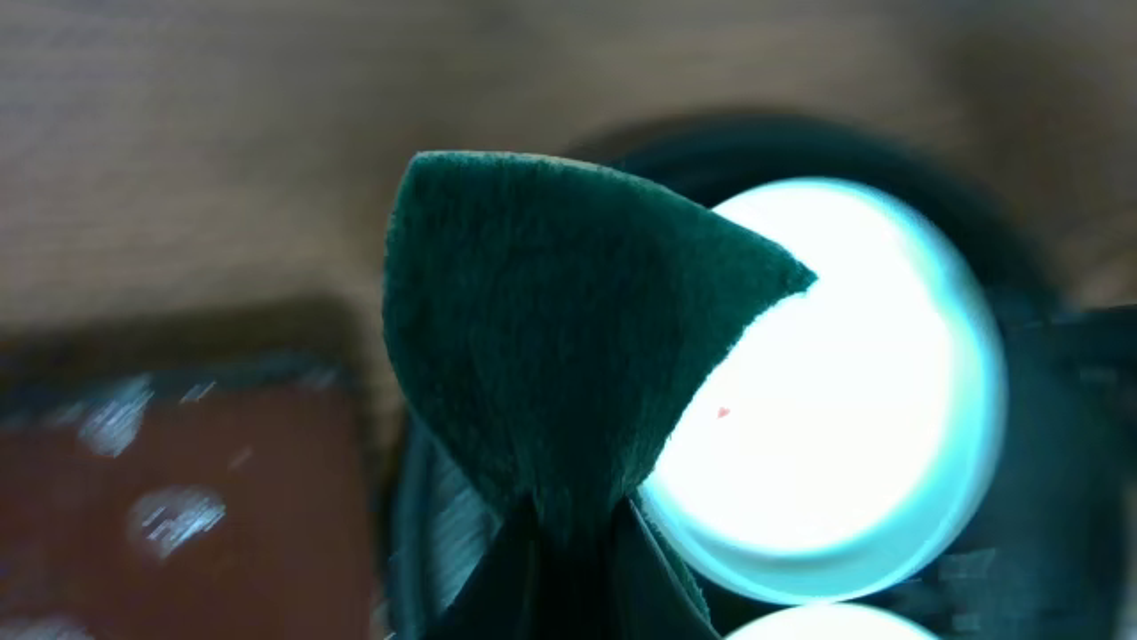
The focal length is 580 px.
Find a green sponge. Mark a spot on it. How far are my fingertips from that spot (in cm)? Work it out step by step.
Where the fingertips would meet: at (567, 524), depth ≈ 9.5 cm
Green sponge: at (578, 290), depth ≈ 8.8 cm
Ahead = object depth - fingertip depth = 8.8 - 9.5 = -0.7 cm
Right of the fingertips ≈ 0.2 cm
Down from the fingertips ≈ -3.8 cm
Straight-line distance = sqrt(ahead^2 + right^2 + down^2) = sqrt((-0.7)^2 + 0.2^2 + (-3.8)^2) = 3.9 cm
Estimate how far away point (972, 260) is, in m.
0.302
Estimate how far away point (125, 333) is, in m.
0.227
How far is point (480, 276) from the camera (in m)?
0.091
